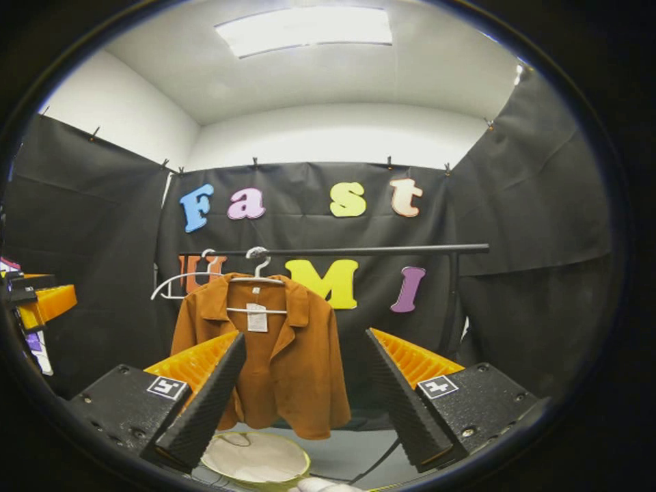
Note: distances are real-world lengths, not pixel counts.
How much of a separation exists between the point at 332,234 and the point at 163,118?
2.045m

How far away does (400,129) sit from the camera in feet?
5.269

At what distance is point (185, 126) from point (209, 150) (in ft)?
1.652

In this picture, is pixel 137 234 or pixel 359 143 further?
pixel 359 143

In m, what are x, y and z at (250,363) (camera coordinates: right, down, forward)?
(-0.211, 0.381, 0.510)

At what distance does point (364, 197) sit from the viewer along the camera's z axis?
1.221 m

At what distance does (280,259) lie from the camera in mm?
1196

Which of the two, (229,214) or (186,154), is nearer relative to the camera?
(229,214)

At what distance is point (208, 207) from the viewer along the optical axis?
1.243 metres

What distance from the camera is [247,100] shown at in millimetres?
1609

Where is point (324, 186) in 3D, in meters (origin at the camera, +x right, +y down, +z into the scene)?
(-0.012, -0.394, 1.236)

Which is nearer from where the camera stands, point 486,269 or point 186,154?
point 486,269

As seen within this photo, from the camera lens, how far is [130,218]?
0.908 metres

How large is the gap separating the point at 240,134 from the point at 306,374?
2186 mm

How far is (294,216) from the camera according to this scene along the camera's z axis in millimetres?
1234

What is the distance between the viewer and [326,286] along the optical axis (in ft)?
3.834

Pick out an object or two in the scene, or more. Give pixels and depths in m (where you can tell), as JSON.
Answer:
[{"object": "brown jacket", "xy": [275, 355], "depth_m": 0.520}, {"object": "white hanger", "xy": [257, 277]}, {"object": "round hamper", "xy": [257, 460]}, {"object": "empty hanger", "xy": [173, 278]}]

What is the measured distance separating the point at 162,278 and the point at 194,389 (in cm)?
147.4
